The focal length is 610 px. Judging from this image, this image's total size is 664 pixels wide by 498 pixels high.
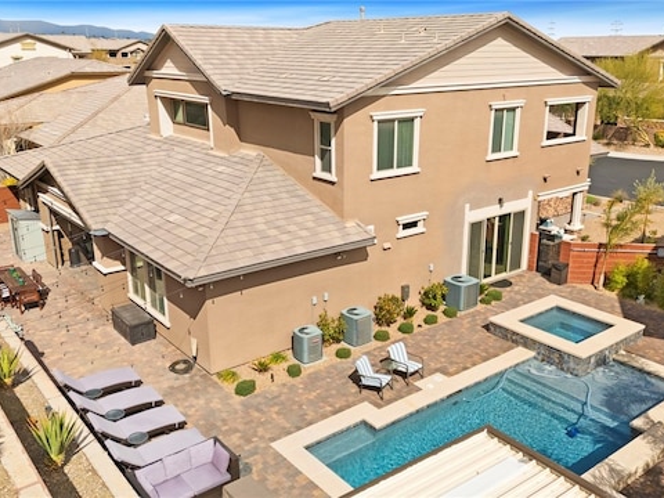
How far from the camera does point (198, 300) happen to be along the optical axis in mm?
15877

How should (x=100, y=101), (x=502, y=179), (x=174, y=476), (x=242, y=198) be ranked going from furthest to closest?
(x=100, y=101) > (x=502, y=179) > (x=242, y=198) > (x=174, y=476)

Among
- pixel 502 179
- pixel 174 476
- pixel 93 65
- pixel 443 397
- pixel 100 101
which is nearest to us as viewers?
pixel 174 476

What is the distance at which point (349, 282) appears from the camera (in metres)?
18.2

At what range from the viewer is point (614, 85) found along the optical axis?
23978mm

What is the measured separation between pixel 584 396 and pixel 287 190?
33.1 ft

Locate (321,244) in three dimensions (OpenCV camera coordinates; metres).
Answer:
(-0.28, -0.13, 16.77)

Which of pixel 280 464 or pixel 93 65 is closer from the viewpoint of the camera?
pixel 280 464

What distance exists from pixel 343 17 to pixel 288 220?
1205 centimetres

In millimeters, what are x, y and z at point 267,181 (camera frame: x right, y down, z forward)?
(-1955, -2046, 18651)

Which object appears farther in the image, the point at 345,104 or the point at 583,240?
the point at 583,240

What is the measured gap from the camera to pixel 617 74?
175ft

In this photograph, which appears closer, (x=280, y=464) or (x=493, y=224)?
(x=280, y=464)

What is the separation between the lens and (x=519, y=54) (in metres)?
20.6

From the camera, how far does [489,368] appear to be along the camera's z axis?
53.3 feet

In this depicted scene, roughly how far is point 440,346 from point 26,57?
69921 millimetres

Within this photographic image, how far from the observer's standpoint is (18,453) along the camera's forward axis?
1007 cm

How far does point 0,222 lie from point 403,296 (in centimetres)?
2150

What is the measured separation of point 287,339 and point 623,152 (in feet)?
140

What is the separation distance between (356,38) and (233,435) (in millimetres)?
13825

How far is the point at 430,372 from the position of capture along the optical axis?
1619cm

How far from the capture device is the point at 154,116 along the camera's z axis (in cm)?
2463

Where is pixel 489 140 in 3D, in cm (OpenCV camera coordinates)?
(536, -370, 2062)
